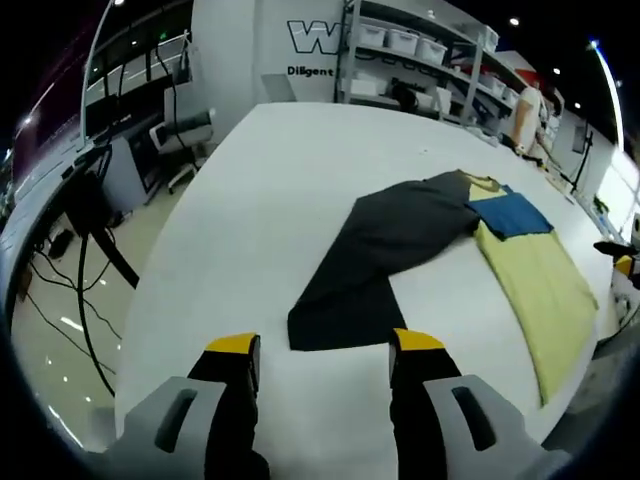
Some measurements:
Seen from the camera, the white tabletop at pixel (260,181) lies at a depth of 29 centimeters.
The actual distance between the white tabletop at pixel (260,181) and point (375,97) is close to 198 centimeters.
From where the picture was taken, point (270,361) is about 13 centimeters away.
